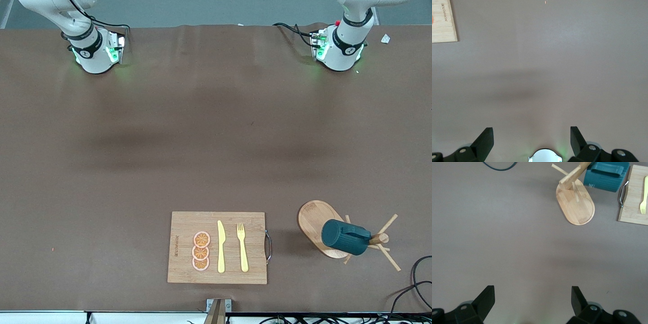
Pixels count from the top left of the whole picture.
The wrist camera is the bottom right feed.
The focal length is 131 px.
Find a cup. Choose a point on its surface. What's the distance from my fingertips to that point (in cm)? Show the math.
Where the fingertips would meet: pixel (532, 293), depth ≈ 16.4 cm
Cup: pixel (606, 176), depth ≈ 34.7 cm
Ahead = object depth − fingertip depth = 34.7 − 16.4 = 18.3 cm
Right of the fingertips ≈ 18.5 cm
Down from the fingertips ≈ -24.6 cm
Straight-line distance = √(ahead² + right² + down²) = √(18.3² + 18.5² + (-24.6)²) = 35.8 cm
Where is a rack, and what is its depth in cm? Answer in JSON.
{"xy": [576, 205], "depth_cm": 58.8}
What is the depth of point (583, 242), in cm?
62.5
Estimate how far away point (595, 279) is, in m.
0.66
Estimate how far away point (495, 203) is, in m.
0.59
